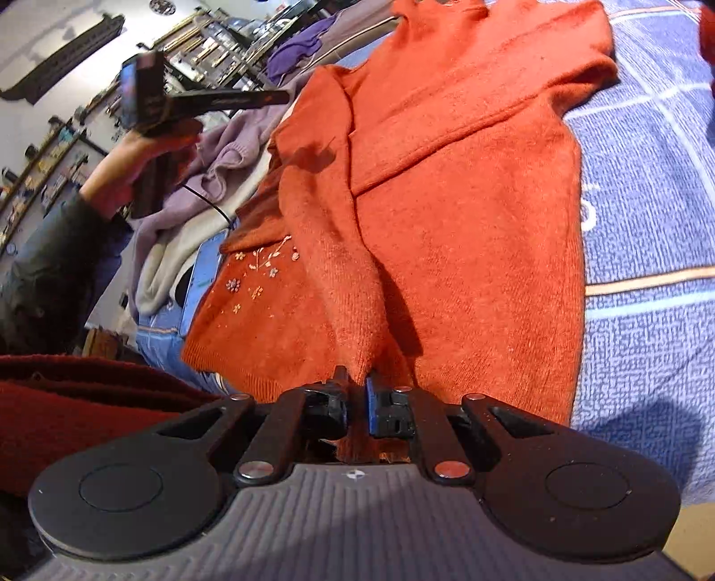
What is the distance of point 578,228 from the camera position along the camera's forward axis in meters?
0.151

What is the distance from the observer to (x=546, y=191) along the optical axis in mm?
171

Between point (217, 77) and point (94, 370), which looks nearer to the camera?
point (94, 370)

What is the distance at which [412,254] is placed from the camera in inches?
8.28

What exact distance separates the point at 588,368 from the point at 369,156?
0.827ft

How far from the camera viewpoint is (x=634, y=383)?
0.107m

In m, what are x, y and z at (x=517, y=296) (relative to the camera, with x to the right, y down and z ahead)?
(0.078, 0.001, 0.156)

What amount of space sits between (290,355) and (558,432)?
21.3 centimetres

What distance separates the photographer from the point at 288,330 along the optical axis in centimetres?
26.3

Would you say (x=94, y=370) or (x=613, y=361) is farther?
(x=94, y=370)

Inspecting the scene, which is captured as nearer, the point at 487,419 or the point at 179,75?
the point at 487,419

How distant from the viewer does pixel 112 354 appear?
1.661 m

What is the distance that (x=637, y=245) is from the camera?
127mm

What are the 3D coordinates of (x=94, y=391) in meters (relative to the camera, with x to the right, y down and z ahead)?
(-0.236, 0.084, 0.209)

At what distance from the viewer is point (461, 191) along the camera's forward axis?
0.683ft

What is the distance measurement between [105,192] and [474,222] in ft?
1.122

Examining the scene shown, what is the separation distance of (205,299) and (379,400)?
0.334 m
